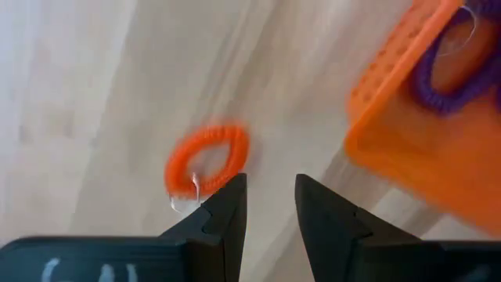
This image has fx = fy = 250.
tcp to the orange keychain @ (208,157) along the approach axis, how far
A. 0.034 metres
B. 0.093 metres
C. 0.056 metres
C

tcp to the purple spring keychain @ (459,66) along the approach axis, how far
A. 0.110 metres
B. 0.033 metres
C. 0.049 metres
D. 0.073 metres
B

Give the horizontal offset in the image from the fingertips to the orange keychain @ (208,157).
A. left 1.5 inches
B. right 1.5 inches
A

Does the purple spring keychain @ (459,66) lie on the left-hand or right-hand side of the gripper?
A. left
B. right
B

